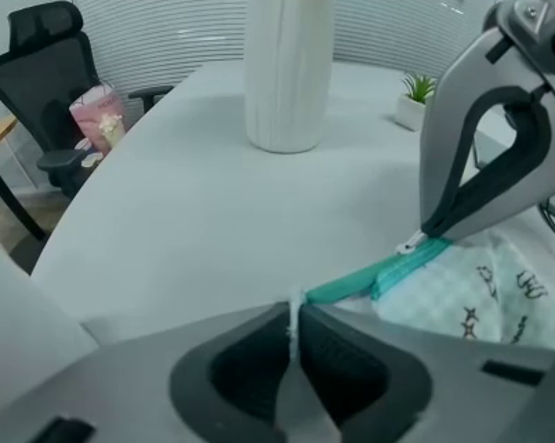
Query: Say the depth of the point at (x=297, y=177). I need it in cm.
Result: around 18.7 cm
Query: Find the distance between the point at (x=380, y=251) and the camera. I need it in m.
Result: around 0.135 m
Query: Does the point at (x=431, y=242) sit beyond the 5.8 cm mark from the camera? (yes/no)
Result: yes
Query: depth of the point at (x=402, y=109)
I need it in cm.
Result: around 25.5 cm
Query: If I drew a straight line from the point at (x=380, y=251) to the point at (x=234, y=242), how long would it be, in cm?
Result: around 10.1 cm
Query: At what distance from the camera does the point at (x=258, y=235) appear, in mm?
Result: around 146 mm
